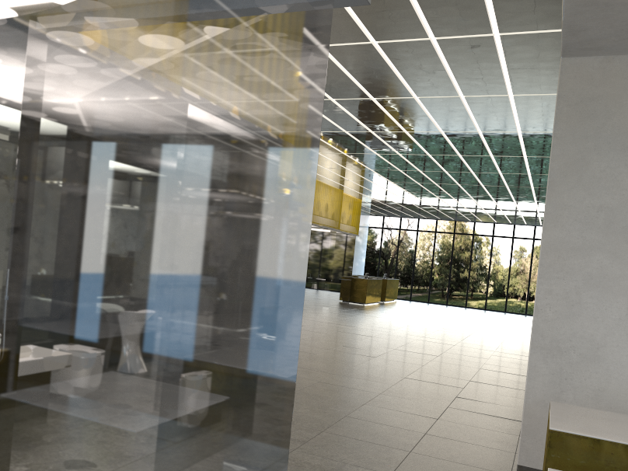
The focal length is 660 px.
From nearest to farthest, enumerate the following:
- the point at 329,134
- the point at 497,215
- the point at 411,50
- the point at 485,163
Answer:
the point at 411,50
the point at 329,134
the point at 485,163
the point at 497,215

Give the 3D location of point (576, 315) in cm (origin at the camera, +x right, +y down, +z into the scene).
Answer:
(327, 103, 933)

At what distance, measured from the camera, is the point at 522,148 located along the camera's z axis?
19637 mm

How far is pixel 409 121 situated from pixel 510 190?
13339 mm

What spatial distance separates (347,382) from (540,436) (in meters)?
4.99

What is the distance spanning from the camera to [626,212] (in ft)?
30.3

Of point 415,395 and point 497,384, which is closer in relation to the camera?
point 415,395

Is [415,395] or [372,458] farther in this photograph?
[415,395]

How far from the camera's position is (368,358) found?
17572 mm

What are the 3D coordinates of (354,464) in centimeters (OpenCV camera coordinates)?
(47, 279, 826)

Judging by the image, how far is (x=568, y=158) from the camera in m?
9.48

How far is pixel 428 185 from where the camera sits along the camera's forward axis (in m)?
29.4

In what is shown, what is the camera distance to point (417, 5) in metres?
9.46

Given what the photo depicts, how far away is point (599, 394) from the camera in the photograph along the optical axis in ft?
30.2

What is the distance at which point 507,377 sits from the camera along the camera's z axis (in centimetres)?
1742

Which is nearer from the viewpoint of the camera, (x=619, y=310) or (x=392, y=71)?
(x=619, y=310)

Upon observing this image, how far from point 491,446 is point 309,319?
1634 cm

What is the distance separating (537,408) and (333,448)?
273 cm

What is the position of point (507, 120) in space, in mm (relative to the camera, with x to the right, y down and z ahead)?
(4170, -2532, 15991)

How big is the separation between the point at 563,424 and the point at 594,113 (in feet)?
14.7

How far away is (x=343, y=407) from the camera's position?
1135cm

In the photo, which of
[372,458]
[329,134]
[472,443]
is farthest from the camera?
[329,134]

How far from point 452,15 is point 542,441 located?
5.76m
